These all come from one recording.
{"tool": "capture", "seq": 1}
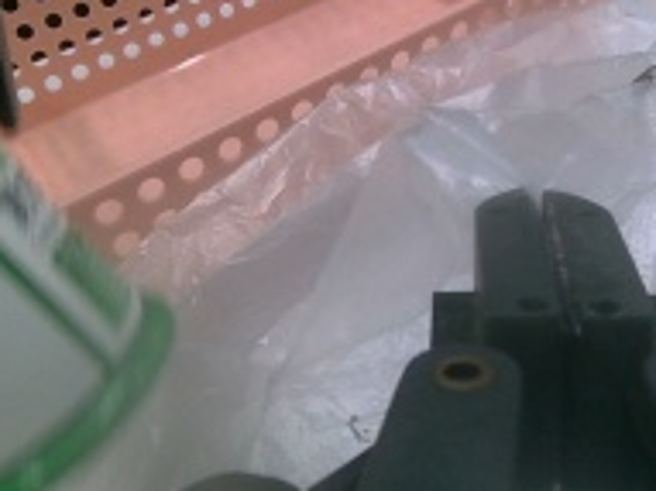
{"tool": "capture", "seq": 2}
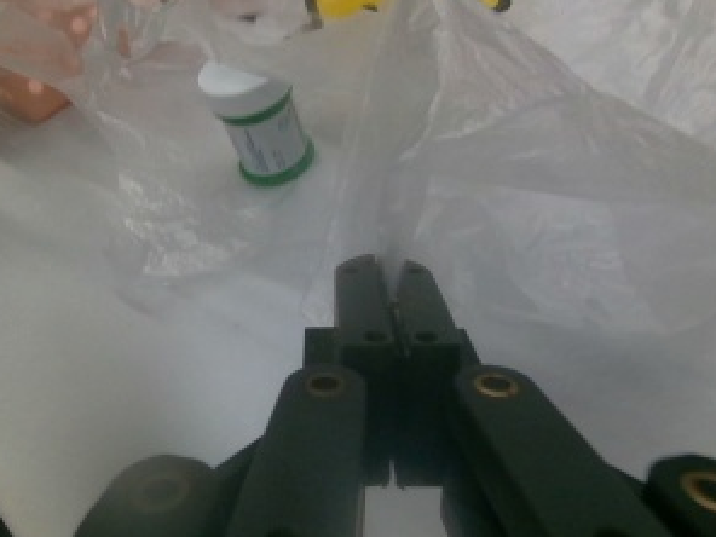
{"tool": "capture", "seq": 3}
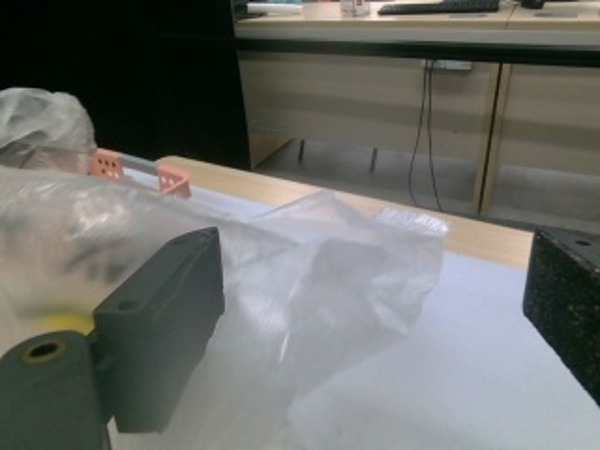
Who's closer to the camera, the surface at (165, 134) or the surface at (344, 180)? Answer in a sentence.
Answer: The surface at (165, 134) is closer to the camera.
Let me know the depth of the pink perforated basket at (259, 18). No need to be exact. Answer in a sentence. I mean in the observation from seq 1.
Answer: It's 19 inches away.
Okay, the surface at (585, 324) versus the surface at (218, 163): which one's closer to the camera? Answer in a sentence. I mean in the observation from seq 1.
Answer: The surface at (585, 324) is closer to the camera.
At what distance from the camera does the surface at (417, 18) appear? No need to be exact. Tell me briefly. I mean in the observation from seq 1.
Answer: Approximately 18 inches.
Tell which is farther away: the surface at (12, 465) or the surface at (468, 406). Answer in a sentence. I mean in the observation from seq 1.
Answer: The surface at (12, 465) is further away.
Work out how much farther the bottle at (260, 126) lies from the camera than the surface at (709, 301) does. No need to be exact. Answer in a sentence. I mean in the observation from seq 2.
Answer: I'd say 2 inches.
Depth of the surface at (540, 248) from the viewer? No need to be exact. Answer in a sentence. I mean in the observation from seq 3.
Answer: It's roughly 3 inches from the lens.
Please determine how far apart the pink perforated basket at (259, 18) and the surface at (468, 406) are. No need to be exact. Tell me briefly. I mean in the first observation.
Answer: Around 17 inches, point to point.
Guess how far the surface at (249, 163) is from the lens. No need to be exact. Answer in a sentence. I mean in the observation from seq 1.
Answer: I'd say 11 inches.
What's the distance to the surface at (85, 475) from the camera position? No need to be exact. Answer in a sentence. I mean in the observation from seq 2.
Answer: It's 7 inches away.
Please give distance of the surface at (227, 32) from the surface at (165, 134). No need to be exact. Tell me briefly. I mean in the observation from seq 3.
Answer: Best guess: 16 inches.
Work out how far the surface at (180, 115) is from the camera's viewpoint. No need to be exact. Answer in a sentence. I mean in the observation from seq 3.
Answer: It's 59 inches away.
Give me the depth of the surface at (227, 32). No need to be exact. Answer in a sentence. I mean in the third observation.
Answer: The camera is 54 inches from the surface at (227, 32).
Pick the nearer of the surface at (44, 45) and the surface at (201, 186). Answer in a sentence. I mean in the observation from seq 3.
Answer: That's the surface at (201, 186).
